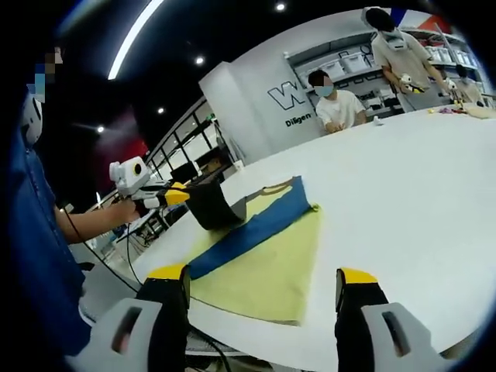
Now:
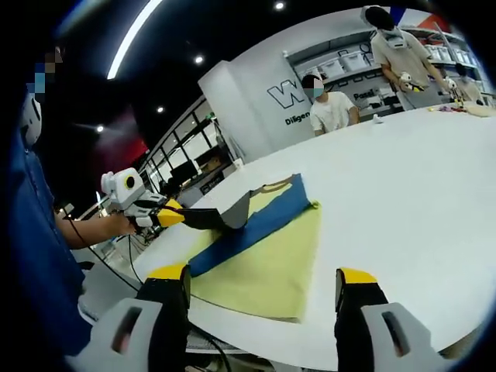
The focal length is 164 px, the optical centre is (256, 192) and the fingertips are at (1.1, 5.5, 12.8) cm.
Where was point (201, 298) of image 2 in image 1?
[200, 300]
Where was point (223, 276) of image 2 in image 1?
[223, 279]
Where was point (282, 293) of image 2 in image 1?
[281, 296]
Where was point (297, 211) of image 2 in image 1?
[297, 214]
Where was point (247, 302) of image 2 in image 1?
[247, 305]
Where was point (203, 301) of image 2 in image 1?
[203, 303]
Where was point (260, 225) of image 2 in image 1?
[260, 228]
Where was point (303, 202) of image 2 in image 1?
[303, 205]
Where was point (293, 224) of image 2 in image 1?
[293, 227]
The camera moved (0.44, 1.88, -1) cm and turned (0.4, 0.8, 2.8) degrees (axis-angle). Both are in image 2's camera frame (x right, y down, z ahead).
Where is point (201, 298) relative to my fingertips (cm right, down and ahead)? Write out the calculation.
Match in image 1: (200, 300)
Lens distortion: too large to triangulate
Estimated depth: about 22.9 cm
Right of the camera: about -9.5 cm
Down from the camera: about 18.3 cm
From the fingertips = (right, down, depth) - fingertips = (-9.5, 18.3, 22.9) - (1.1, 5.5, 12.8) = (-10.6, 12.8, 10.1) cm
Between the fingers? no
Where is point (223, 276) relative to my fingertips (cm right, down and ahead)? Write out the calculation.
Match in image 1: (223, 279)
Lens distortion: too large to triangulate
Estimated depth: about 26.5 cm
Right of the camera: about -5.9 cm
Down from the camera: about 15.1 cm
From the fingertips = (right, down, depth) - fingertips = (-5.9, 15.1, 26.5) - (1.1, 5.5, 12.8) = (-7.0, 9.6, 13.7) cm
Between the fingers? no
